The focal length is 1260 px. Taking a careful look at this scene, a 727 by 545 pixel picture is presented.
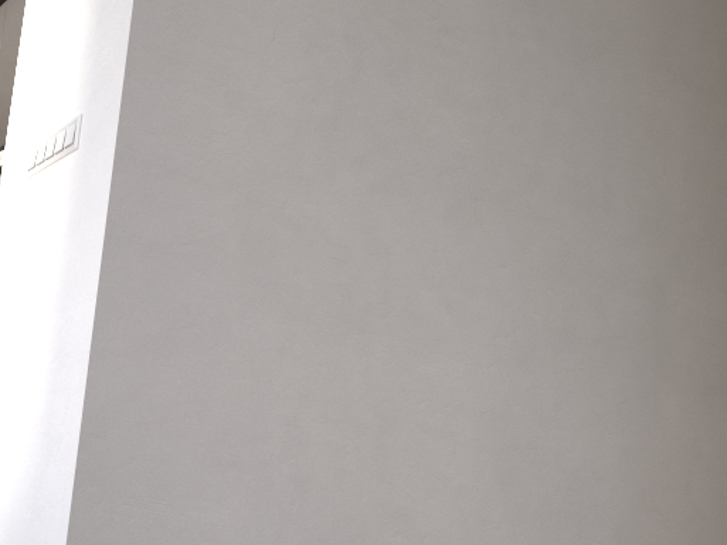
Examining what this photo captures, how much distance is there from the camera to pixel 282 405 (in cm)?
271

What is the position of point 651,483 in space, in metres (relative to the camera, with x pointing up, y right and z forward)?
(-0.56, 0.76, 3.28)

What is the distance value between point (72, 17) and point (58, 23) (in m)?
0.10

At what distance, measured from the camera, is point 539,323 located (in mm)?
3146

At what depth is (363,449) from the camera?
281cm

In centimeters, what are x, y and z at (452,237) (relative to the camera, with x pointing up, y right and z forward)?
(9, 22, 303)

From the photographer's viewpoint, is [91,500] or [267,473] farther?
[267,473]

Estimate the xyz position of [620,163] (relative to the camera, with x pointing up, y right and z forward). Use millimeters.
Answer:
(299, 700, 3393)

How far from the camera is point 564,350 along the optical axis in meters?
3.18

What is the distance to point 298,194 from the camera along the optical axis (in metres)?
2.81

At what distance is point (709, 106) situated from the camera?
3.63 meters

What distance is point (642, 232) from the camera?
3.40m

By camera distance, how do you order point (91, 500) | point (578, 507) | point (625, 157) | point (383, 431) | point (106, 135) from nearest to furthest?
point (91, 500) → point (106, 135) → point (383, 431) → point (578, 507) → point (625, 157)

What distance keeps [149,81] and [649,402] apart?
61.6 inches

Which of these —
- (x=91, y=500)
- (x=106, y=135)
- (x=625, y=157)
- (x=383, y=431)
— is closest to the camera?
(x=91, y=500)

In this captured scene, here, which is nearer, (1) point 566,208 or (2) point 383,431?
(2) point 383,431

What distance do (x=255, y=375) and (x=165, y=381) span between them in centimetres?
20

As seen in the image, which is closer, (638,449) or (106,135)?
(106,135)

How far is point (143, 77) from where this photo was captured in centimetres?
265

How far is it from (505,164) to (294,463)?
0.96 metres

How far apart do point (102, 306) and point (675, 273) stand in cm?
166

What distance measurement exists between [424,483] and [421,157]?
773 mm

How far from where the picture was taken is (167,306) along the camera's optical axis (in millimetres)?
2602
